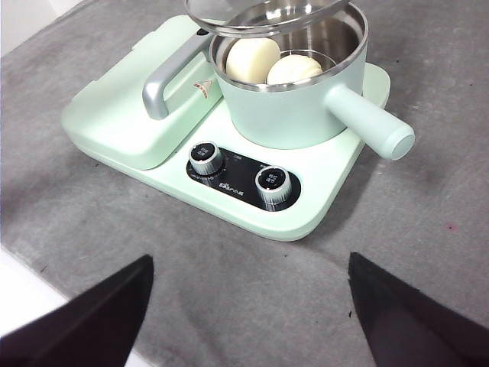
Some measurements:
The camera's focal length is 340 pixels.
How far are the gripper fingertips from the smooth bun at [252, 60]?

roughly 29 centimetres

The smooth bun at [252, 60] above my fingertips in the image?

yes

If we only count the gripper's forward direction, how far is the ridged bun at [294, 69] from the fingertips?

roughly 26 centimetres

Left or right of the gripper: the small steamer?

right

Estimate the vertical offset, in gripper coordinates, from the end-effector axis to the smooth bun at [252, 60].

up 6 centimetres

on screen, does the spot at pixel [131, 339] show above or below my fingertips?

below

